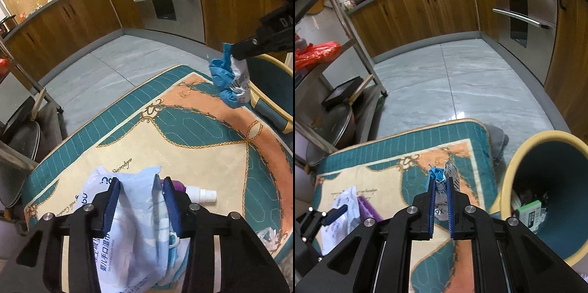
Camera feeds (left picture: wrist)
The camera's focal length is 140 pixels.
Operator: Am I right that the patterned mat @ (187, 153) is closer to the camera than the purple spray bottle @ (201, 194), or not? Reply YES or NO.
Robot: NO
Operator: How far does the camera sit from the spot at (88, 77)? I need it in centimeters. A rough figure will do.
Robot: 82 centimeters
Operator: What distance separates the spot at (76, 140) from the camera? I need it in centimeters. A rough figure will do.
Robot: 24 centimeters
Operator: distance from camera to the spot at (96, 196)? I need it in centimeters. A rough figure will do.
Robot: 9 centimeters
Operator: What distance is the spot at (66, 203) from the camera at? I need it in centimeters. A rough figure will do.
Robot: 19 centimeters
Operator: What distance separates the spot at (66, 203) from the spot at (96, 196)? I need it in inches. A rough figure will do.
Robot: 6 inches
